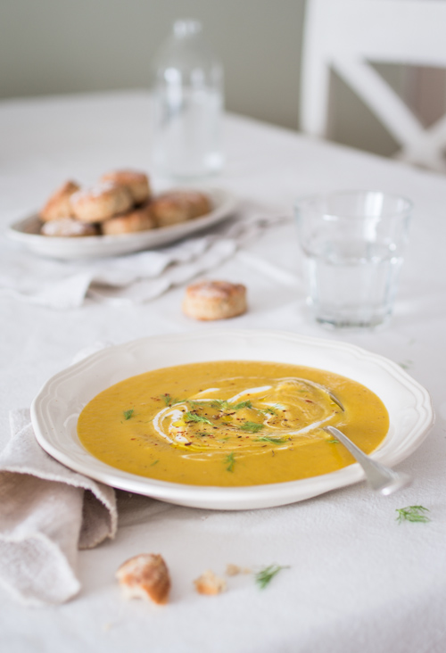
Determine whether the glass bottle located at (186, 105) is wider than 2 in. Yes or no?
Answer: yes
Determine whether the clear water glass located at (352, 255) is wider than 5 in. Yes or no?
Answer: no
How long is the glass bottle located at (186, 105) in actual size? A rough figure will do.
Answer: 19 cm
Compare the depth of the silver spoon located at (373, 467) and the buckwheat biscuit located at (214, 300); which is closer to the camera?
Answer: the silver spoon
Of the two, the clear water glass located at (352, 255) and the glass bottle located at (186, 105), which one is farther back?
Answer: the glass bottle
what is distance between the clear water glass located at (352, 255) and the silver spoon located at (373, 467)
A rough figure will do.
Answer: 30 cm
